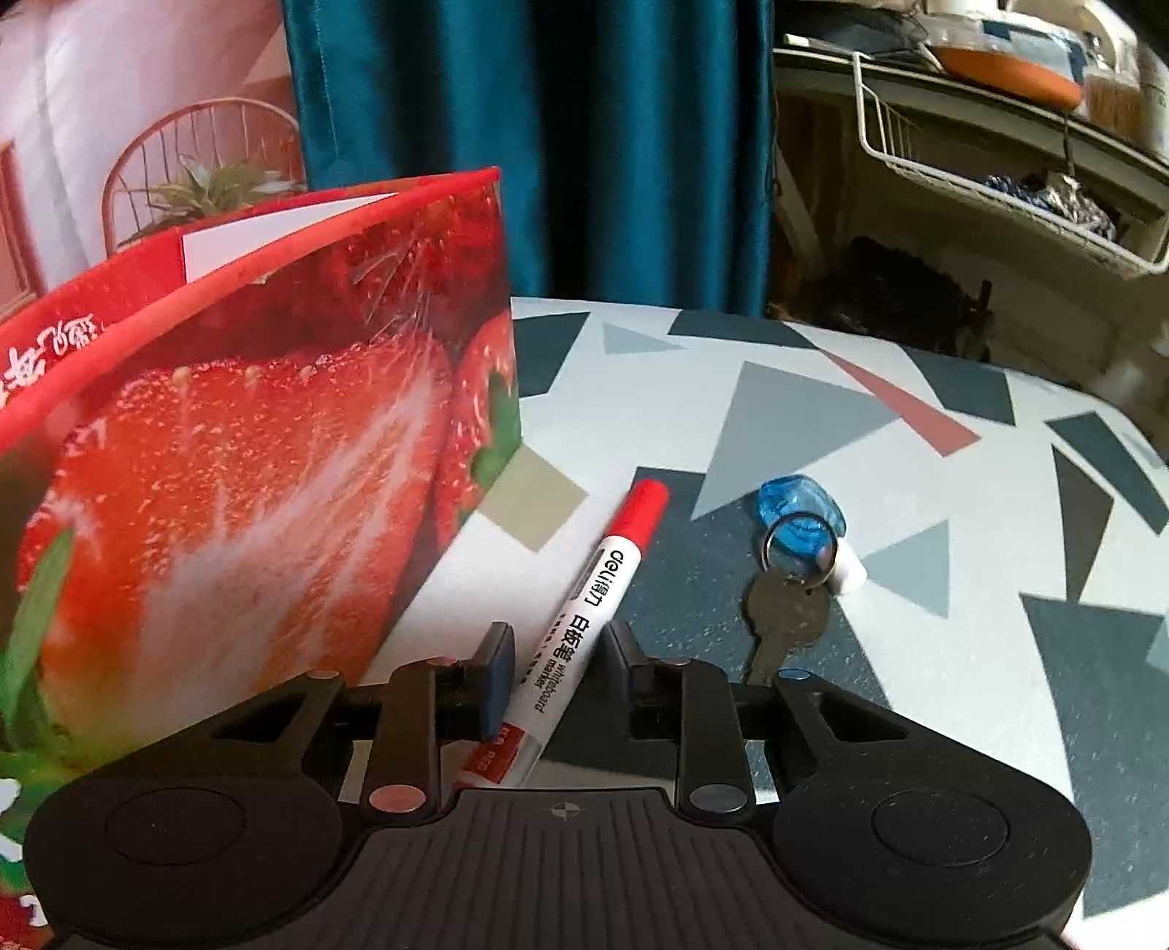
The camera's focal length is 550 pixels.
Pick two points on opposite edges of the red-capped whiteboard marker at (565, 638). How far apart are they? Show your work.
Real size ≈ 1.3 cm
Edge pixels: (549, 628), (591, 653)
Apparent size = √((591 − 549)² + (653 − 628)²) = 49 px
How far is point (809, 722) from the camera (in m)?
0.07
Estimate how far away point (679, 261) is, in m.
0.47
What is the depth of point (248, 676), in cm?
11.5
